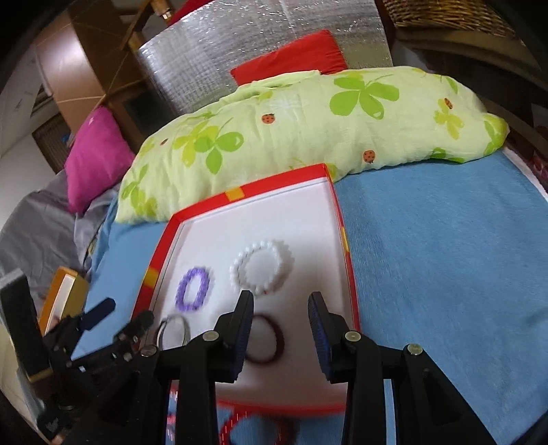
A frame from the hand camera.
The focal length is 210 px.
Query: Which is closest to the camera between pixel (176, 168) and pixel (170, 314)?
Result: pixel (170, 314)
Query: Can you tell how far pixel (117, 260) is from the camera in cm?
Result: 39.9 cm
Query: What is the distance between the camera and pixel (284, 227) in cm?
Result: 24.8 cm
Query: Is pixel (350, 225) more distant from the camera than 40 cm?
Result: no
Query: I need to know: is pixel (394, 248) over 8 cm from the camera?
Result: yes
Query: I'd like the distance from the camera to pixel (289, 217). In cm, please.
Result: 25.5 cm
